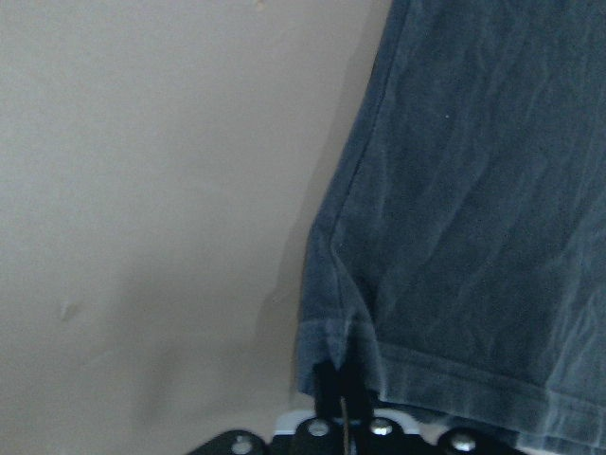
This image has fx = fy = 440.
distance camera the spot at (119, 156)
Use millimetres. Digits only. 146
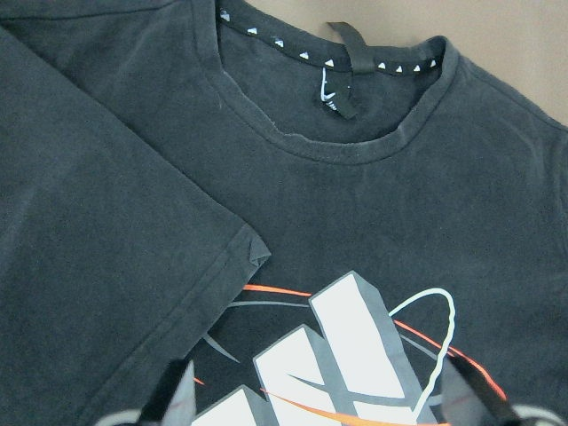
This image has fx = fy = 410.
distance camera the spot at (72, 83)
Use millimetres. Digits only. 233
